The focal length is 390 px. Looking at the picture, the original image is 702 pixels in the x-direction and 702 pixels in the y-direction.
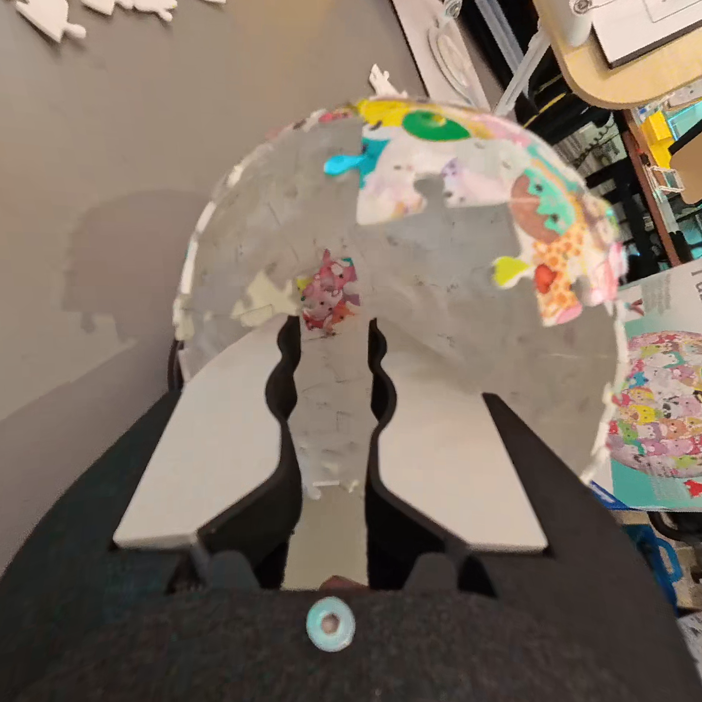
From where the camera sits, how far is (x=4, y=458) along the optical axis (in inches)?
4.19

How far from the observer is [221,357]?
9.7cm

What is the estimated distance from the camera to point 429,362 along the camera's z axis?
0.105 metres

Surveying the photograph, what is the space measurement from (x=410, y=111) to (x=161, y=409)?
3.21 inches

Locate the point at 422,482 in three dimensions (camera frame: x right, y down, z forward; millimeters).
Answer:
(13, 24, 72)

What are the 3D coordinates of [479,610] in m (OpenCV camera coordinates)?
(0.017, 0.034, 0.051)

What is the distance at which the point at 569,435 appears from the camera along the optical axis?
9.4 centimetres

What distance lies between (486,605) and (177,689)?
3.8cm

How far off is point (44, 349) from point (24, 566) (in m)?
0.087

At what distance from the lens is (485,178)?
2.80 inches

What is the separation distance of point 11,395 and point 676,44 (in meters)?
0.453

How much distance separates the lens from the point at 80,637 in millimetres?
49

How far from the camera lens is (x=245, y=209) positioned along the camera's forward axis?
9.3 cm

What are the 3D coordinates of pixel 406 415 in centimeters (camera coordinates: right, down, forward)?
(1.2, 1.5, 8.7)

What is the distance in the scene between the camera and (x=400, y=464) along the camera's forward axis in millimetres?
76

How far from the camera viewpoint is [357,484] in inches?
5.60
